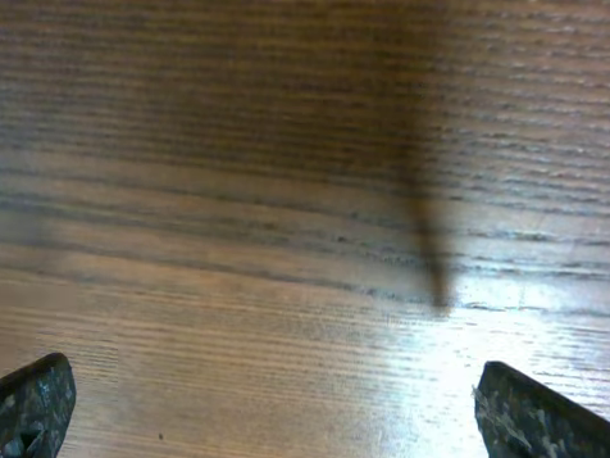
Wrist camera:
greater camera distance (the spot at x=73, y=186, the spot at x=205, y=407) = the spot at x=205, y=407
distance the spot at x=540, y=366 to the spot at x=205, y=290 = 94 mm
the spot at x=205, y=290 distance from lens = 115 mm
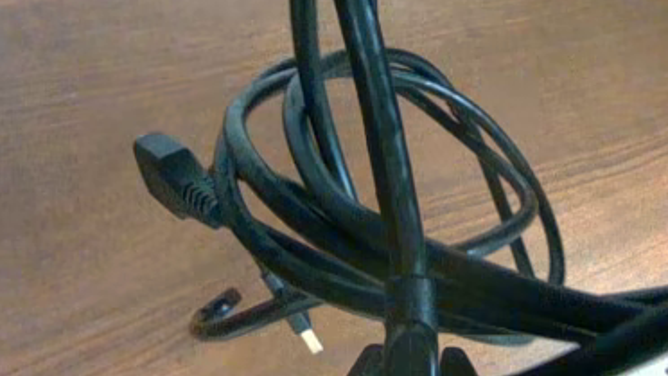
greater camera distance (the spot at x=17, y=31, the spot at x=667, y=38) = the spot at x=667, y=38
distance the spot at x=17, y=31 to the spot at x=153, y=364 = 255 mm
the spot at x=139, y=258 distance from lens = 395 mm
